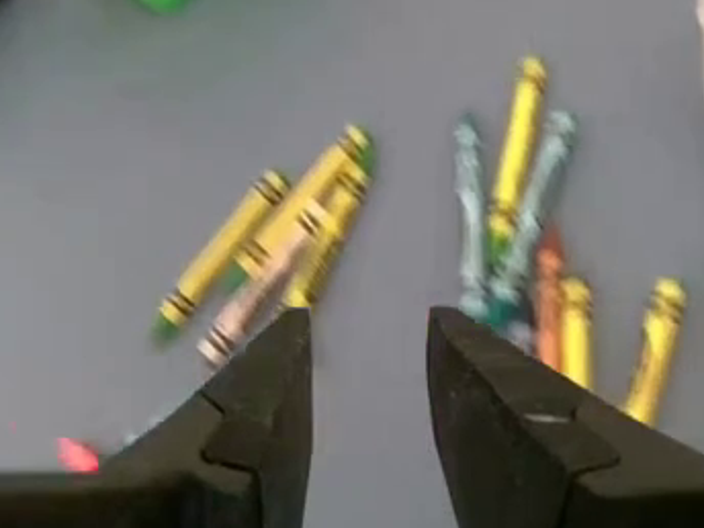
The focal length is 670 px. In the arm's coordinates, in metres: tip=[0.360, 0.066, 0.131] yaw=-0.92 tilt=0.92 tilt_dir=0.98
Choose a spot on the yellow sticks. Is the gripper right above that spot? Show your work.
Yellow sticks: at (281, 230)
Where the gripper would land: (501, 464)
Gap right in the image ≈ -0.076 m
Gap up in the image ≈ 0.097 m
Image right, in the arm's axes = (cos(yaw), sin(yaw)) = (cos(-0.92), sin(-0.92)) = (0.606, -0.796)
Image up, in the arm's axes = (-sin(yaw), cos(yaw)) = (0.796, 0.606)
Move = gap right × image right + gap up × image up = -0.076 × (0.606, -0.796) + 0.097 × (0.796, 0.606) = (0.031, 0.119) m
New position = tip + move = (0.360, 0.066) + (0.031, 0.119) = (0.391, 0.185) m
Distance to move = √(0.031² + 0.119²) = 0.123 m
Lined up (within 0.02 m)? 0.123 ≥ 0.02, so no
